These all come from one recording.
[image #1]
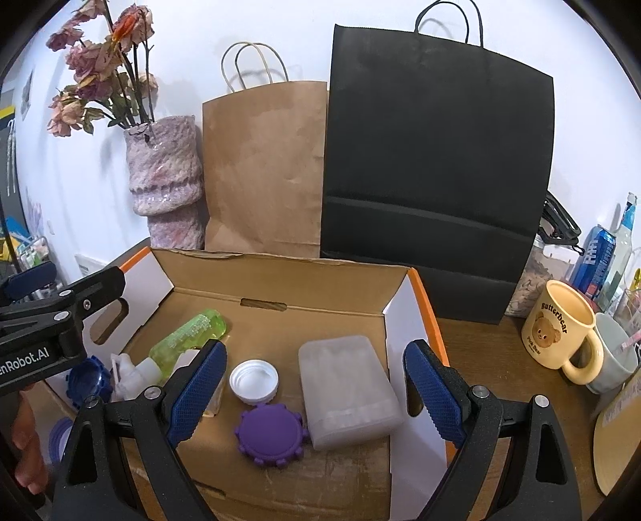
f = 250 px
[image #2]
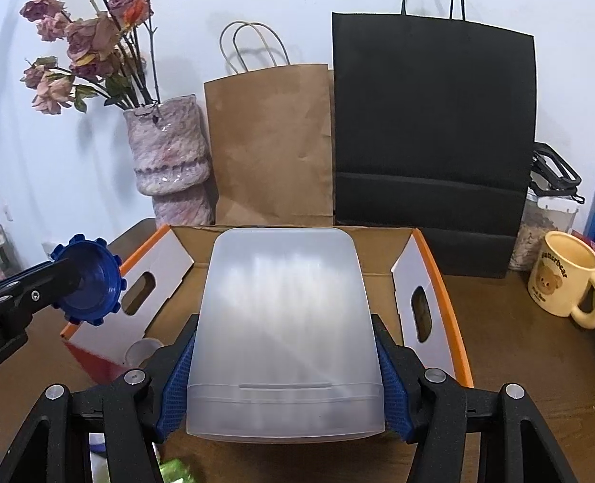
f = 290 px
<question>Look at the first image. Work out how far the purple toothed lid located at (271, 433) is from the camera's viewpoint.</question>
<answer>Depth: 0.143 meters.</answer>
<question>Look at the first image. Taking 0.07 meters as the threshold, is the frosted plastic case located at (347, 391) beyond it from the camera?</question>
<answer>yes</answer>
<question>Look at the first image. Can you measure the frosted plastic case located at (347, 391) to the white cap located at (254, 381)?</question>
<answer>Somewhere around 0.077 meters.</answer>
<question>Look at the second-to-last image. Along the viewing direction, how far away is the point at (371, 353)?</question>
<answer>I'd estimate 0.182 meters.</answer>
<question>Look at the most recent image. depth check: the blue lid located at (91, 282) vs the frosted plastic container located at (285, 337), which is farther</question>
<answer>The more distant is the blue lid.</answer>
